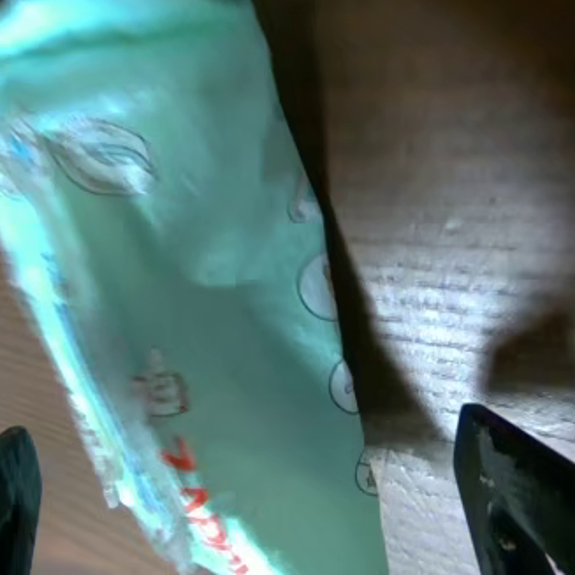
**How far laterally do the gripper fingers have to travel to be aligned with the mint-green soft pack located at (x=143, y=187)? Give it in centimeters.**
left: 1.3 centimeters

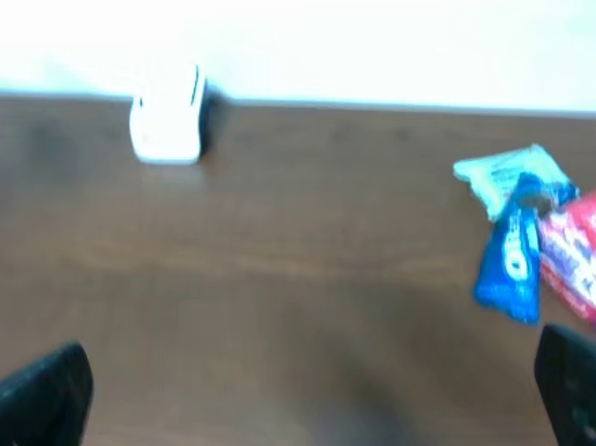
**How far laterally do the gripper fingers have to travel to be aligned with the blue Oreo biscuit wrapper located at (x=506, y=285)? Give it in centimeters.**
right: 19.1 centimeters

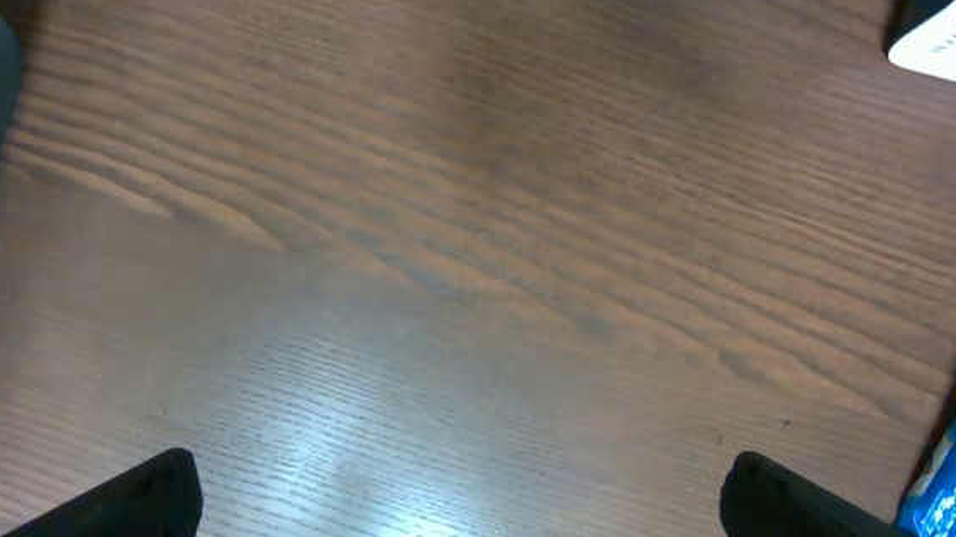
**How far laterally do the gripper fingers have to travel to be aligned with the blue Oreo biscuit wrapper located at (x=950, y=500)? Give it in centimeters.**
right: 26.5 centimeters

